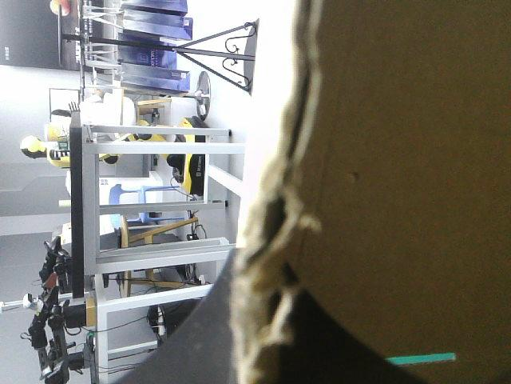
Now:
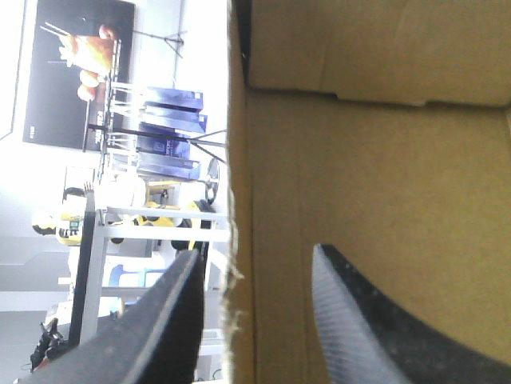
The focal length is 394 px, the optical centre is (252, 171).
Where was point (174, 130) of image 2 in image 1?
[158, 37]
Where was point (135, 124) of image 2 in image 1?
[114, 32]
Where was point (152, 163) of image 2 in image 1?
[136, 75]
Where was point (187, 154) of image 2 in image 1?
[174, 65]
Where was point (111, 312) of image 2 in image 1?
[115, 229]
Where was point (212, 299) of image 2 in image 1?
[213, 211]
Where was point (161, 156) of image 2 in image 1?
[146, 67]
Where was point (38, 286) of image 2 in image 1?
[40, 210]
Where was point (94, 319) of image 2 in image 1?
[96, 237]
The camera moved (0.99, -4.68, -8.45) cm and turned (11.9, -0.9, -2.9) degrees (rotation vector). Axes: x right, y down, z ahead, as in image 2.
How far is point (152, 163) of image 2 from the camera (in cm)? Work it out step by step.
Match in image 1: (136, 75)
Lens distortion: small
With the camera's turn undone = (136, 75) rotated by (-11.9, 0.9, 2.9) degrees = (149, 154)
Parallax in y = 154 - 163 = -9 px, too small to triangulate
Depth ≈ 232.9 cm
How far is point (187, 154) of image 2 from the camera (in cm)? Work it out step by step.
Match in image 1: (174, 65)
Lens distortion: small
With the camera's turn undone = (174, 65) rotated by (-11.9, 0.9, 2.9) degrees = (186, 146)
Parallax in y = 146 - 154 = -8 px, too small to triangulate
Depth ≈ 244.4 cm
